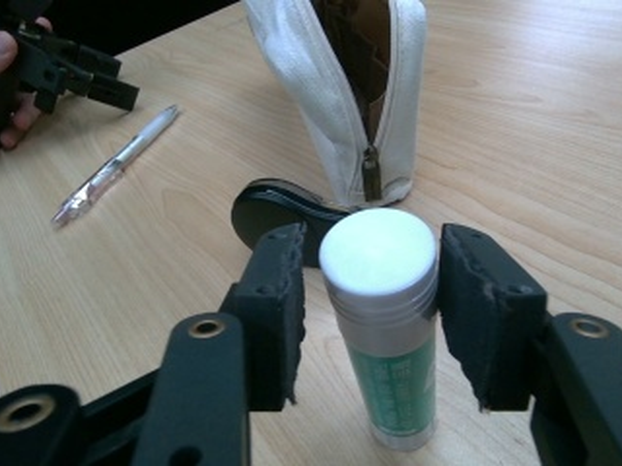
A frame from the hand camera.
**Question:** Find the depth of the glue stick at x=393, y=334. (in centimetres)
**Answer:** Around 8.8 centimetres.

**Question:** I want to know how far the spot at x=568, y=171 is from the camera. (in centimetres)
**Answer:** Roughly 22.7 centimetres.

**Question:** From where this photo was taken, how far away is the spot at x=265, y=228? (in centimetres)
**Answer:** Approximately 20.6 centimetres.

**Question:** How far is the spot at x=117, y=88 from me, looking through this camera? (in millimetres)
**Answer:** About 383 millimetres.

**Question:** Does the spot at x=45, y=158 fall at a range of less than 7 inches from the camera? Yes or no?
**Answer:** no

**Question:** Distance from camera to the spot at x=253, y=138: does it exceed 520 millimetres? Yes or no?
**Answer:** no

